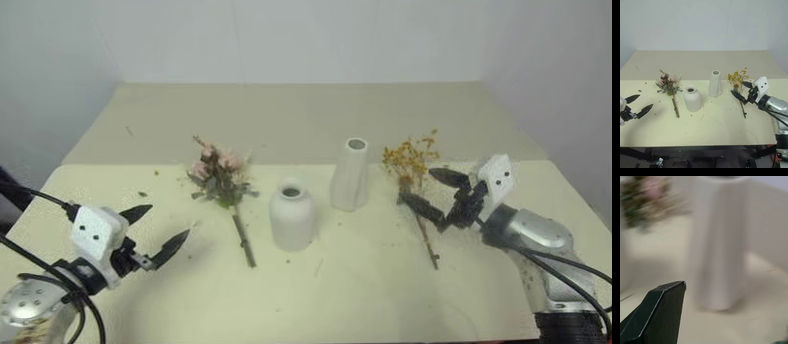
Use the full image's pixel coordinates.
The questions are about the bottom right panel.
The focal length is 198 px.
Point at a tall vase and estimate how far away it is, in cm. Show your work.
Location: (721, 238)
Edges: (691, 238), (744, 241)
Size in pixels = √((744 − 691)² + (241 − 238)²) = 53 px
True size ≈ 5.5 cm
Distance from the camera = focal length × true size ÷ size in pixels = 198 × 5.5 ÷ 53 = 20.5 cm
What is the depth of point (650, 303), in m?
0.069
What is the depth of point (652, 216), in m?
0.399
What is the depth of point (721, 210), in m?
0.178
